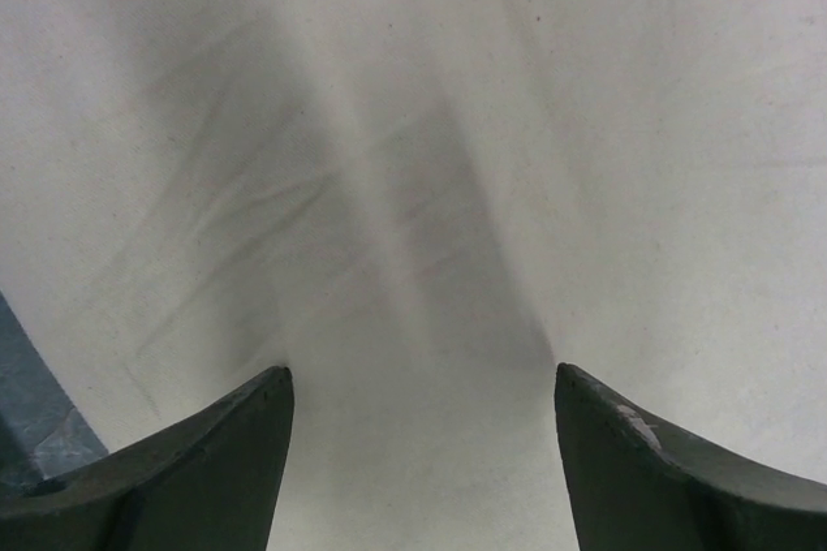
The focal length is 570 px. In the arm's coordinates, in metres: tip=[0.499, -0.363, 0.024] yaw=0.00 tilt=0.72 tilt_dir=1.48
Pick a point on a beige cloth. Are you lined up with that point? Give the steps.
Beige cloth: pixel (417, 194)
Spot straight below the gripper: (420, 376)
Gap right in the picture ≈ -0.001 m
Gap up in the picture ≈ 0.047 m
Picture right, in the arm's axes = (cos(yaw), sin(yaw)) = (cos(0.00), sin(0.00)) = (1.000, 0.000)
Picture up, in the arm's axes = (-sin(yaw), cos(yaw)) = (0.000, 1.000)
Move = gap right × picture right + gap up × picture up = -0.001 × (1.000, 0.000) + 0.047 × (0.000, 1.000) = (-0.001, 0.047) m
New position = tip + move = (0.499, -0.363) + (-0.001, 0.047) = (0.498, -0.316) m
Distance to move = √((-0.001)² + 0.047²) = 0.047 m
Lined up (within 0.02 m)? 0.047 ≥ 0.02, so no
